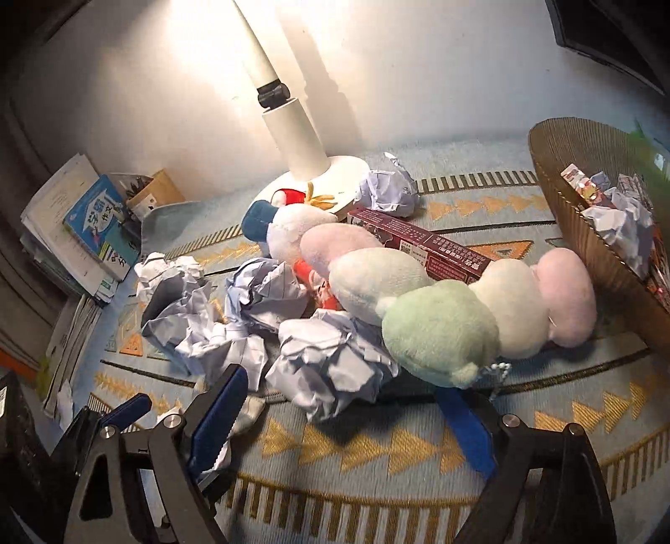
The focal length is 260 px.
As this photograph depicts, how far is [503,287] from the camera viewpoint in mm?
108

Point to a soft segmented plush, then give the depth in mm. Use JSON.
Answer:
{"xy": [452, 314], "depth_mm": 79}

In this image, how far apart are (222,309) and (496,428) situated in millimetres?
234

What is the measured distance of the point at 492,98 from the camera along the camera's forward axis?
21.2cm

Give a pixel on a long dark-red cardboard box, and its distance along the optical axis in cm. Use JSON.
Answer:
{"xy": [419, 247], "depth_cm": 16.8}

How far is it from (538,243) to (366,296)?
0.161 metres

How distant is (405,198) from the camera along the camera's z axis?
20.0 cm

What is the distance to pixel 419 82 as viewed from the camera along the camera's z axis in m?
0.223

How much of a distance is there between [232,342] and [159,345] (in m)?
0.091

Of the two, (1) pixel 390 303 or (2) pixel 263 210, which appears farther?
(2) pixel 263 210

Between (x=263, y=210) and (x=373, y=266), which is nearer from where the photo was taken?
(x=373, y=266)

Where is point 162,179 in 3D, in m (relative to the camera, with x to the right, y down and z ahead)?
(-0.305, -0.204, 0.339)

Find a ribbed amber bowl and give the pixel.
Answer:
(586,234)

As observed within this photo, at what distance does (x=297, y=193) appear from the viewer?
0.226m

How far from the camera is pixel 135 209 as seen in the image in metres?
0.330

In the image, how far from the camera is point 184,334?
0.179 m

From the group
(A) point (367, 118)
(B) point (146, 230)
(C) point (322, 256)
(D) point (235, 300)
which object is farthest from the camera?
(B) point (146, 230)

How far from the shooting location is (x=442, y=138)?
0.277 m

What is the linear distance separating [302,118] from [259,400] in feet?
0.903

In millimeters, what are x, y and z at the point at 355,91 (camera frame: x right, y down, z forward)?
(22, -257, 248)
